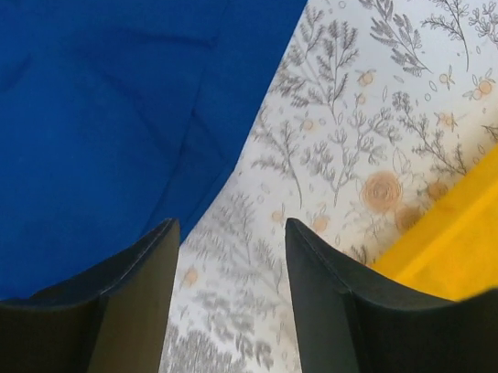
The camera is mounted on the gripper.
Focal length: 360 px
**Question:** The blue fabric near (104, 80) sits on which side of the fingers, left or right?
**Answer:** left

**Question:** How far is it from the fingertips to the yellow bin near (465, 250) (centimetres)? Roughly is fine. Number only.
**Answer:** 31

